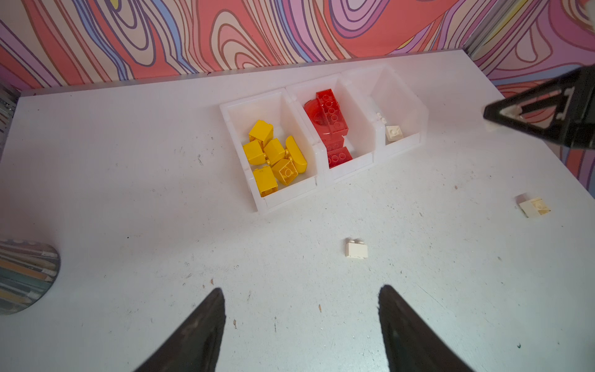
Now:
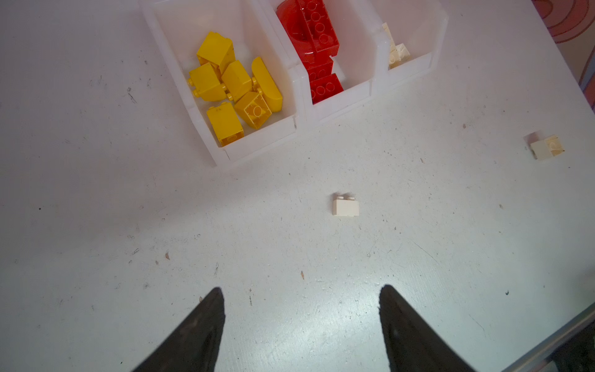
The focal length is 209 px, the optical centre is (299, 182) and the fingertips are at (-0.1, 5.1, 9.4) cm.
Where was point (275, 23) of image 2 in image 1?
[303, 114]
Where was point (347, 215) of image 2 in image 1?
[358, 257]
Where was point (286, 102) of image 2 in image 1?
[310, 166]
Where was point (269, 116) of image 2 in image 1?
[296, 176]
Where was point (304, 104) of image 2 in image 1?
[323, 168]
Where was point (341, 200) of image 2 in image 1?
[352, 243]
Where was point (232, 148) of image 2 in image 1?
[269, 198]
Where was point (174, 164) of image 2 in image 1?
[224, 209]
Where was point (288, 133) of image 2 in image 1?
[310, 189]
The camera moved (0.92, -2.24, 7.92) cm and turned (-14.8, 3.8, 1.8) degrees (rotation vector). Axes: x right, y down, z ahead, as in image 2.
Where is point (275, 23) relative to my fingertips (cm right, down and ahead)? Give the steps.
Same point in image 1: (303, 114)
Lens distortion: small, but non-square pixels can throw off triangulation
Depth ≈ 24.0 cm
Right of the camera ≈ -2.8 cm
Down from the camera ≈ -17.1 cm
Offset = (right, down, depth) - fingertips = (-2.8, -17.1, 24.0) - (-0.1, 5.1, 9.4) = (-2.7, -22.2, 14.6) cm
Between the fingers? no
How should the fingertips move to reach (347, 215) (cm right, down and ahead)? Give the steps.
Same point in image 1: (358, 257)
Lens distortion: small, but non-square pixels can throw off triangulation
Depth ≈ 27.9 cm
Right of the camera ≈ 6.5 cm
Down from the camera ≈ 4.1 cm
Offset = (right, down, depth) - fingertips = (6.5, 4.1, 27.9) - (-0.1, 5.1, 9.4) = (6.6, -1.0, 18.5) cm
Between the fingers? no
